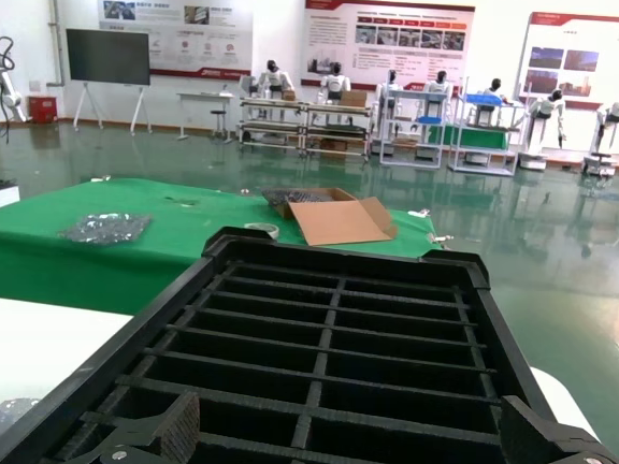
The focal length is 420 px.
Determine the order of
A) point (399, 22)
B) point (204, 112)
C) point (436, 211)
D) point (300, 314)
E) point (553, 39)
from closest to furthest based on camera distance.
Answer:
1. point (300, 314)
2. point (436, 211)
3. point (553, 39)
4. point (399, 22)
5. point (204, 112)

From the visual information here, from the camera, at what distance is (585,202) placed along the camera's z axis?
16.968 ft

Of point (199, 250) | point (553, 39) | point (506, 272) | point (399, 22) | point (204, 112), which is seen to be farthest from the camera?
point (204, 112)

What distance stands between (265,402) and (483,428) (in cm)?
16.4

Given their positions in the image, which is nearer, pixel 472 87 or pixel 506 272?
pixel 506 272

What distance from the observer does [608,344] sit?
2.382m

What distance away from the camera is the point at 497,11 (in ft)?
19.732

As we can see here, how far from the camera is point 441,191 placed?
519.2 centimetres

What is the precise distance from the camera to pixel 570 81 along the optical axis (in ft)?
19.423

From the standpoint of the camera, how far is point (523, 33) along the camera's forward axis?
5976 millimetres

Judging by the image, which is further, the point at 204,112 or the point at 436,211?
the point at 204,112

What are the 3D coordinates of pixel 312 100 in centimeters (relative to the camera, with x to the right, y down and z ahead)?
(4.7, -218.2, 694.6)

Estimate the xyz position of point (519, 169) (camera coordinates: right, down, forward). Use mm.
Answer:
(3296, -986, 6455)

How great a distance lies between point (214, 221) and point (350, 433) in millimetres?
934

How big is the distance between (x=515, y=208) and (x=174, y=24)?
589.7 cm

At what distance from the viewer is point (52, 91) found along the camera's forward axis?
6.888m

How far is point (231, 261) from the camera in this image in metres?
0.541

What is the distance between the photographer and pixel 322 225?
112.6 cm

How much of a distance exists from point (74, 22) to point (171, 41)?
5.041ft

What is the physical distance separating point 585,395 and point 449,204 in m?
2.970

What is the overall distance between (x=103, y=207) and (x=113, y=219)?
0.141 meters

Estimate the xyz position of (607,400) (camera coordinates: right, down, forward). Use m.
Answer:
(1.418, 0.801, 1.946)

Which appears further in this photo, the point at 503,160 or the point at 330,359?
the point at 503,160
